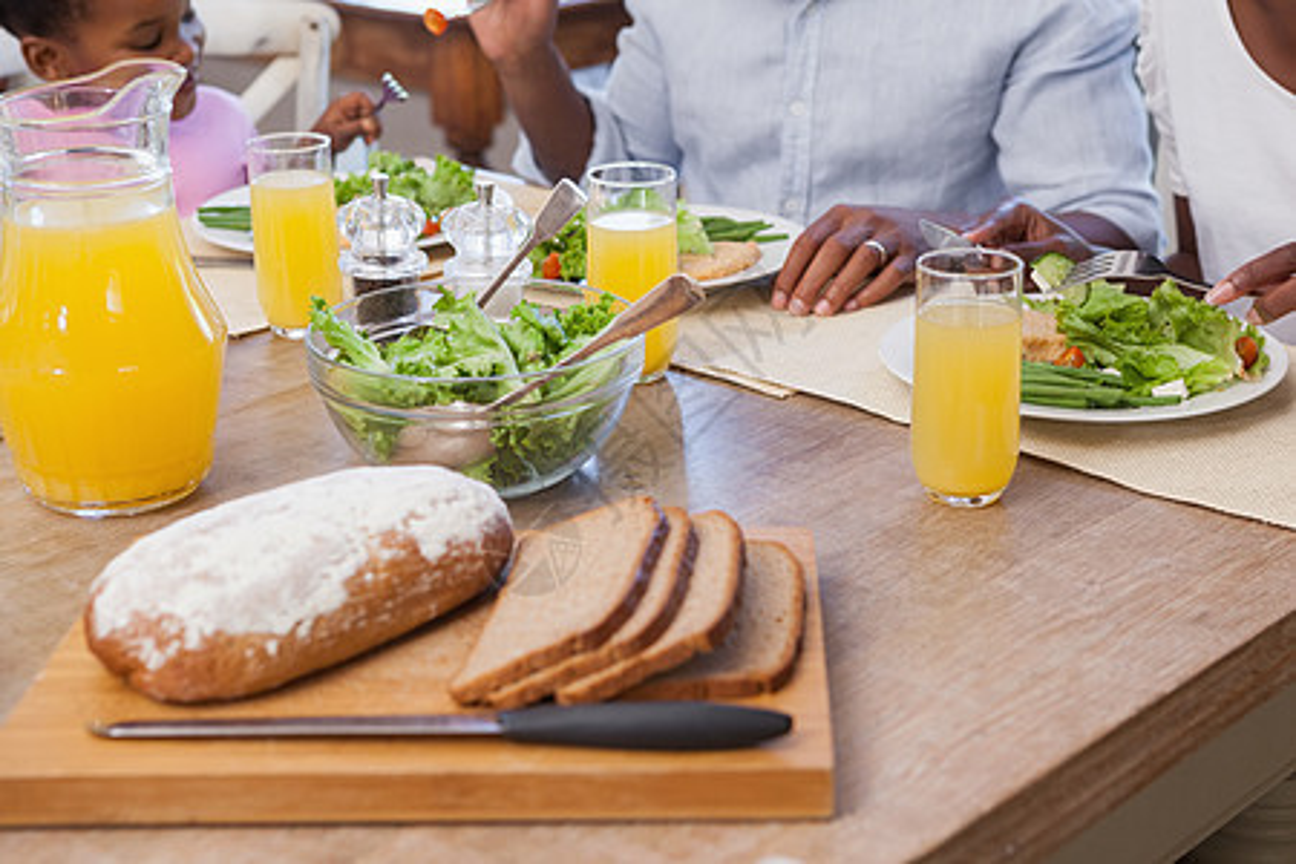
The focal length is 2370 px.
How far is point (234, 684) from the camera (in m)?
1.131
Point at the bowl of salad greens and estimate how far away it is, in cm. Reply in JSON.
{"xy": [468, 367], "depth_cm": 138.0}
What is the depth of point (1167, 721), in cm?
118.0
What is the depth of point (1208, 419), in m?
1.487
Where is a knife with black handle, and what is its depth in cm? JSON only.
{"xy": [511, 727], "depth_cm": 110.1}
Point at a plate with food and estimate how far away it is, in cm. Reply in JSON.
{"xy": [404, 182], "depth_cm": 197.7}
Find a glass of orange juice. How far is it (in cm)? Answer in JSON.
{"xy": [966, 375], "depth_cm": 134.7}
